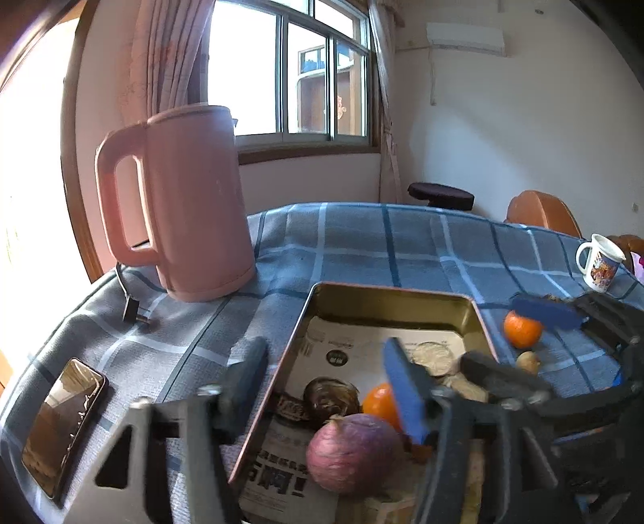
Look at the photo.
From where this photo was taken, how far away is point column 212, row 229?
25.9 cm

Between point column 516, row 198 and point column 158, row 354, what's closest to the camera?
point column 158, row 354

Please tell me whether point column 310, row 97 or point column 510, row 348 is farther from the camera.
point column 310, row 97

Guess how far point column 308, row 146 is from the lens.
139.2 cm

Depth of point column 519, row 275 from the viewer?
31.5 cm

